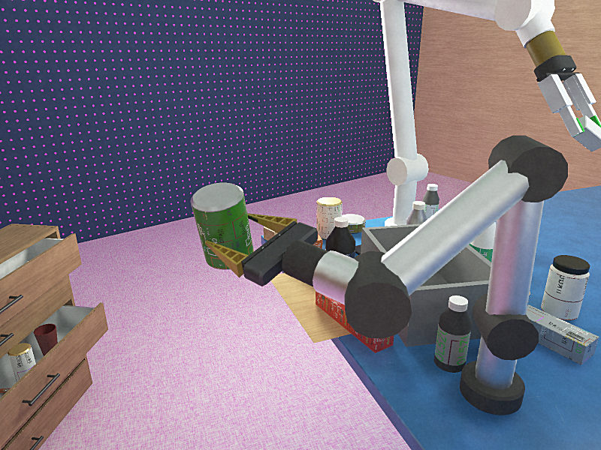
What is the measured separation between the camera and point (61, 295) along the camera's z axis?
1650 millimetres

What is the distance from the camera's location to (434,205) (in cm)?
133.1

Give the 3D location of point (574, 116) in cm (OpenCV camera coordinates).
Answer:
(51.5, -20.4, 83.8)

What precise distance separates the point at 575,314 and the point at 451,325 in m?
0.343

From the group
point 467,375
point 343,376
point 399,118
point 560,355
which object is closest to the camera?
point 467,375

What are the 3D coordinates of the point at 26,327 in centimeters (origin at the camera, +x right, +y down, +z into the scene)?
(-91.1, 34.1, 148.0)

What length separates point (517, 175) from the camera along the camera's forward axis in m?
0.542

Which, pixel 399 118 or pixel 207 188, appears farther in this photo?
pixel 399 118

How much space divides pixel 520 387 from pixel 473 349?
0.473 ft

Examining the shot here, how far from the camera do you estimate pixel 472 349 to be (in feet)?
2.697

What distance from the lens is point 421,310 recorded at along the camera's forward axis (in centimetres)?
80.5

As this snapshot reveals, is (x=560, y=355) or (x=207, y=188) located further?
(x=560, y=355)

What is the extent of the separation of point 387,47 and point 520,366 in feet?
2.780

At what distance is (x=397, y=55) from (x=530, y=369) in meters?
0.825

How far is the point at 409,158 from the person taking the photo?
1230mm

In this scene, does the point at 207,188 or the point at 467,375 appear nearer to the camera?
the point at 207,188

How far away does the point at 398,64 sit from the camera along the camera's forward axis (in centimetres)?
118.5

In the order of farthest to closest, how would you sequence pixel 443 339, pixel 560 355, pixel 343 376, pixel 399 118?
pixel 343 376
pixel 399 118
pixel 560 355
pixel 443 339

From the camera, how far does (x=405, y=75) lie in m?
1.192

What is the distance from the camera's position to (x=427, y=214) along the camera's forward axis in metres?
1.345

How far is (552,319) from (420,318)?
260mm

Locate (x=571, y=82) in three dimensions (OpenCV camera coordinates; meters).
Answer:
(0.549, -0.290, 0.901)

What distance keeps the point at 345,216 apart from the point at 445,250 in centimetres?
86.7
